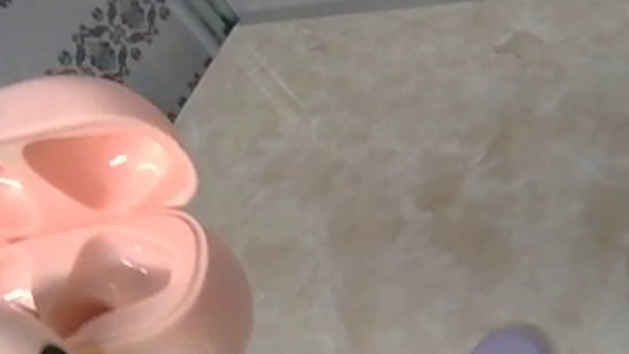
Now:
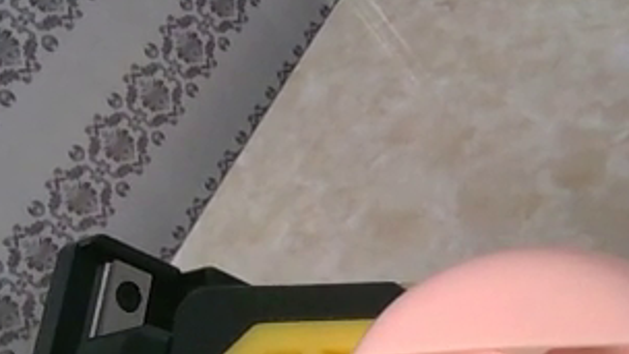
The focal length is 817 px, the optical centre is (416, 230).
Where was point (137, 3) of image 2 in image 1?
[13, 58]
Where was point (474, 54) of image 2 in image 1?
[344, 94]
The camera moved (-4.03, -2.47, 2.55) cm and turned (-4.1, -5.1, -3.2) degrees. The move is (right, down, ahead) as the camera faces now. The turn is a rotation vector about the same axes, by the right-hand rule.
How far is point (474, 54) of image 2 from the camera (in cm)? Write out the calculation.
Match in image 1: (344, 94)
Lens distortion: small
Corrected for the turn = (344, 94) rotated by (4.1, 5.1, 3.2) degrees = (426, 32)
Disparity in x = 426 − 474 = -48 px
Pixels from centre = 426 − 416 = 10 px
Depth = (focal length × move right − pixels from centre × move ahead) ÷ disparity = (817 × (-4.03) − 10 × 2.55) ÷ (-48) = (-3292.51 − 25.5) ÷ (-48) = -3318.01 ÷ (-48) = 69.1 cm
